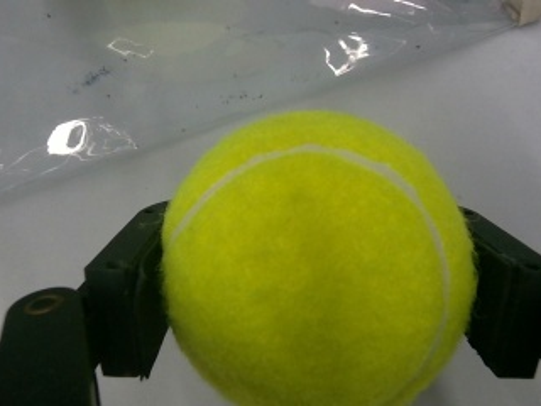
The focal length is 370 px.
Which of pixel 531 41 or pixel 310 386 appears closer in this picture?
pixel 310 386

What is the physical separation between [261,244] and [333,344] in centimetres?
2.1

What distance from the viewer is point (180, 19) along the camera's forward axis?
0.465 ft

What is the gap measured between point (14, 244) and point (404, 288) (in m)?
0.129

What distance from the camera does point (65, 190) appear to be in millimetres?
130

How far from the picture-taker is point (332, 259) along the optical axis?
6.2cm

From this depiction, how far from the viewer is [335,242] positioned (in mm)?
62

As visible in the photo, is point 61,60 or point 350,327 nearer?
point 350,327

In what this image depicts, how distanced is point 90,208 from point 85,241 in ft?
0.037

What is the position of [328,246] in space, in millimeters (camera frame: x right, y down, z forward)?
(10, 7, 62)

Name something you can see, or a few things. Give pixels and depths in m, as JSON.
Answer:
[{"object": "tennis ball", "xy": [313, 261], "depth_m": 0.062}]

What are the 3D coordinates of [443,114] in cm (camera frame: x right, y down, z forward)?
(5.9, -3.0, 12.4)

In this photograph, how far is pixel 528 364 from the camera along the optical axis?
0.070 meters

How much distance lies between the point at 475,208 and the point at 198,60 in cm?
10.9

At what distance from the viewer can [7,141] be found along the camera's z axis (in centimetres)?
13.6

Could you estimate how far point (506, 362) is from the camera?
0.070m

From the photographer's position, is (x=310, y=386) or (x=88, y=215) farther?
(x=88, y=215)

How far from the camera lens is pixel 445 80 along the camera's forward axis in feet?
0.416
